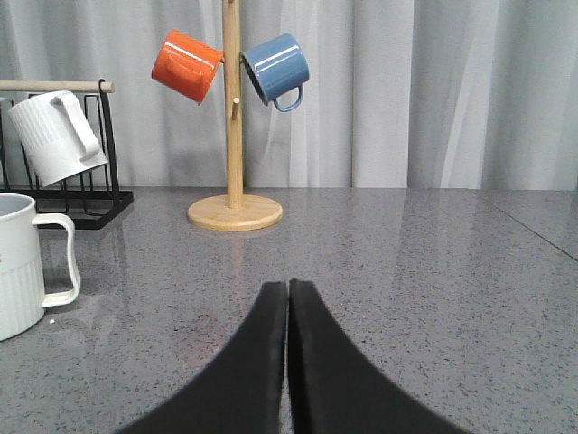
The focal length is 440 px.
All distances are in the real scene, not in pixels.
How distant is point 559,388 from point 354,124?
21.15 inches

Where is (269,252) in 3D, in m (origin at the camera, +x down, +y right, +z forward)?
(0.053, -0.019, 0.512)

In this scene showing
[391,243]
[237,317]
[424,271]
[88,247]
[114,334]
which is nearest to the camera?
[114,334]

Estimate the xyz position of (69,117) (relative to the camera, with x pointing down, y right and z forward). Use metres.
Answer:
(-0.104, -0.255, 0.529)

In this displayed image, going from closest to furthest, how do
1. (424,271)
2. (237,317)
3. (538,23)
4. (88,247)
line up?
(237,317) → (424,271) → (88,247) → (538,23)

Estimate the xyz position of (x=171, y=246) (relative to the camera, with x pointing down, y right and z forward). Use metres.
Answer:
(0.047, -0.134, 0.521)

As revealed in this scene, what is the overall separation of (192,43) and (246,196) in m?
0.232

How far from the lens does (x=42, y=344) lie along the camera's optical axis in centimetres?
33.8

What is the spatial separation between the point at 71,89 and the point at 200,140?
231mm

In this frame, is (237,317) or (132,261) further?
(132,261)

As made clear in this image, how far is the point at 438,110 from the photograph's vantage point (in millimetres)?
747

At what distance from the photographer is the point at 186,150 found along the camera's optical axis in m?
0.781

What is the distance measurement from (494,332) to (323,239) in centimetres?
23.4

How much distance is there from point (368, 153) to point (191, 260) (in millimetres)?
405

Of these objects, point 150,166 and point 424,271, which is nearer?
point 424,271

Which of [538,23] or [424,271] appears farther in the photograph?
[538,23]

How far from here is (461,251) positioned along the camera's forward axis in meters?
0.524

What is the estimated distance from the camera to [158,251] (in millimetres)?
506

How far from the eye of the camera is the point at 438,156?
77.0 cm

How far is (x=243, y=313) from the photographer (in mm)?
385

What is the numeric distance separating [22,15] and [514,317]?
792mm

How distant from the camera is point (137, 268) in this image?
0.461 metres

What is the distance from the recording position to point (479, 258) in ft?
1.667
